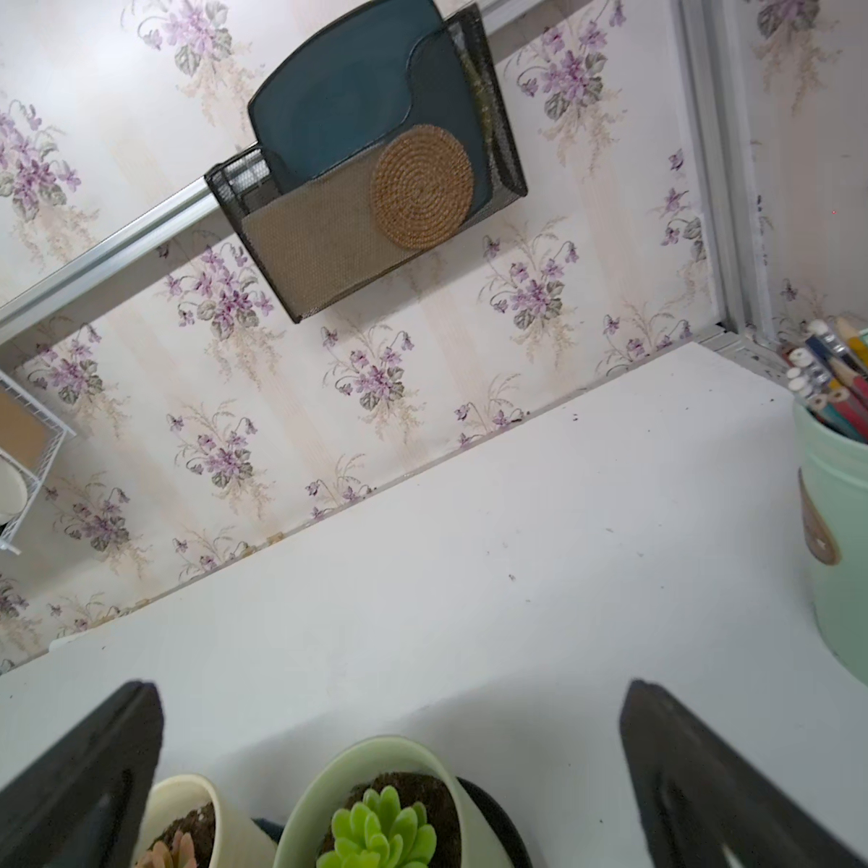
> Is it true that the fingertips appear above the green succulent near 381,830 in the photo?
Yes.
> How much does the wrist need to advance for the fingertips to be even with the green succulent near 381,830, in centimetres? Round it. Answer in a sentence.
Along where the gripper points, the separation between its tips and the green succulent near 381,830 is 7 centimetres.
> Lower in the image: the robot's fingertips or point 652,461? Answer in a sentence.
In the image, the robot's fingertips appear lower than point 652,461.
